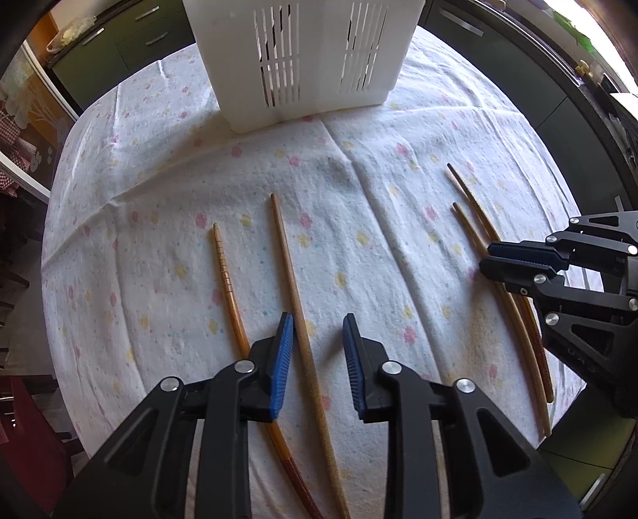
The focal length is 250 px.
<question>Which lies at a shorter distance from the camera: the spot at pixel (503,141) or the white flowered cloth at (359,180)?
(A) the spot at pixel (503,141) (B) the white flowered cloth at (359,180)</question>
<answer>(B) the white flowered cloth at (359,180)</answer>
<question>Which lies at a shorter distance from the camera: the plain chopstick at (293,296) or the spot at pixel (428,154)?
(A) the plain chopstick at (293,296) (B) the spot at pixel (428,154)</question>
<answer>(A) the plain chopstick at (293,296)</answer>
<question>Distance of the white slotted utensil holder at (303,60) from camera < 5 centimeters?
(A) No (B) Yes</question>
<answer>(A) No</answer>
